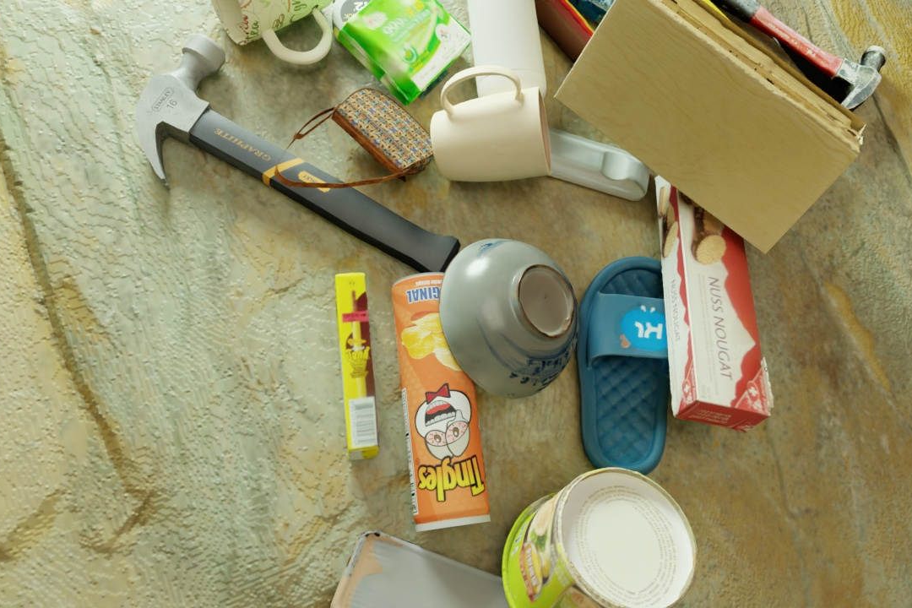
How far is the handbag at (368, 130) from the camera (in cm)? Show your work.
Edges: (274, 168), (431, 139)
True span ≈ 13.8 cm
Span in pixels = sqrt((431 - 274)^2 + (168 - 139)^2) = 160 px
Focal length ≈ 770 px
Depth = focal length * true span / span in pixels = 770 * 13.8 / 160 = 66.4 cm
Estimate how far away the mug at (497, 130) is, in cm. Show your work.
Edges: (429, 126), (547, 126)
True span ≈ 10.9 cm
Span in pixels = 547 - 429 = 118 px
Depth = focal length * true span / span in pixels = 770 * 10.9 / 118 = 71.1 cm
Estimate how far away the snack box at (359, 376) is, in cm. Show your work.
Edges: (349, 272), (363, 457)
True span ≈ 15.7 cm
Span in pixels = sqrt((363 - 349)^2 + (457 - 272)^2) = 186 px
Depth = focal length * true span / span in pixels = 770 * 15.7 / 186 = 65.0 cm
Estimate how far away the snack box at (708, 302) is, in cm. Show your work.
Edges: (658, 176), (745, 430)
True span ≈ 25.0 cm
Span in pixels = sqrt((745 - 658)^2 + (430 - 176)^2) = 268 px
Depth = focal length * true span / span in pixels = 770 * 25.0 / 268 = 71.8 cm
